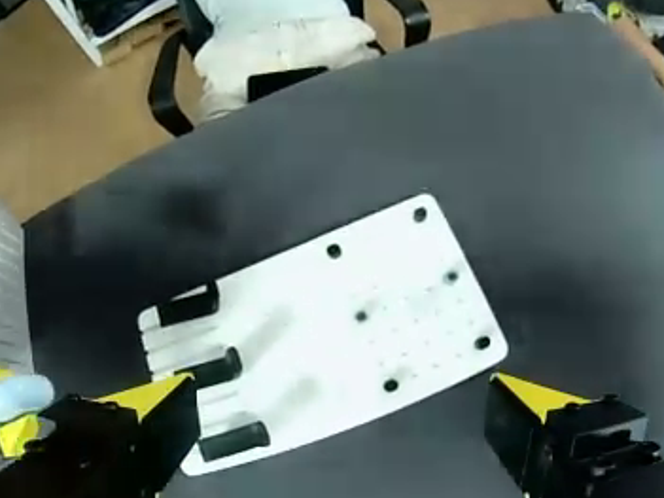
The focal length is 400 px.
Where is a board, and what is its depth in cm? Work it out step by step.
Pixel: (341, 313)
Edges: (280, 254), (353, 427)
Size in pixels = √((353 - 280)² + (427 - 254)²) = 188 px
Actual size ≈ 15.8 cm
Depth = focal length · actual size / size in pixels = 400 · 15.8 / 188 = 33.6 cm
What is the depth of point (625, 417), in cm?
6.6
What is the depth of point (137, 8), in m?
1.423
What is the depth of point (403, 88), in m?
0.407
